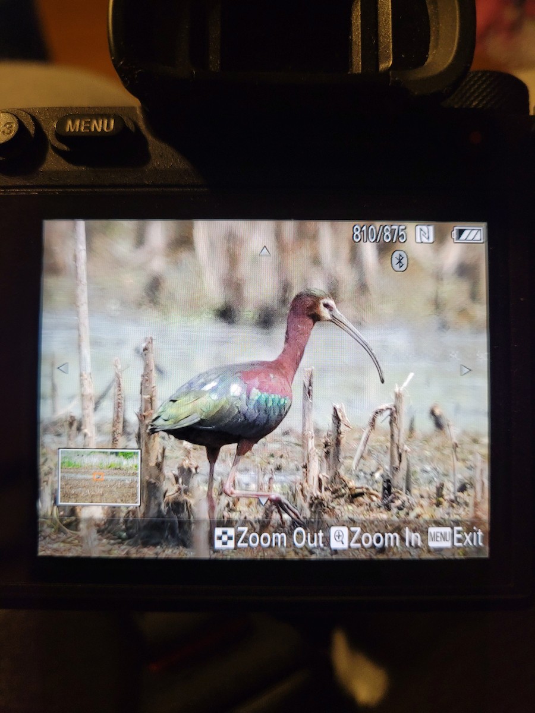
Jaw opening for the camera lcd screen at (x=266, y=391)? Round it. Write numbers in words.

Six centimetres

